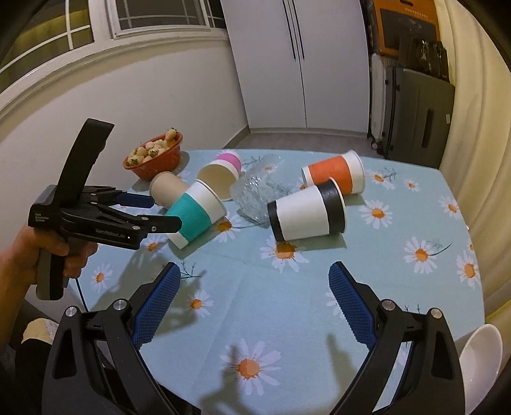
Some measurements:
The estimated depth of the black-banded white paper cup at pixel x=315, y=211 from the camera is twenty-two centimetres.
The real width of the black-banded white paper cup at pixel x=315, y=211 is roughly six centimetres.
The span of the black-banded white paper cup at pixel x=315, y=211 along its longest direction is nine centimetres.
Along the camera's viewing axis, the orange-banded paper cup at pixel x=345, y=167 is twenty-six centimetres out.
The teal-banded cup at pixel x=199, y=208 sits twenty-seven centimetres from the camera.
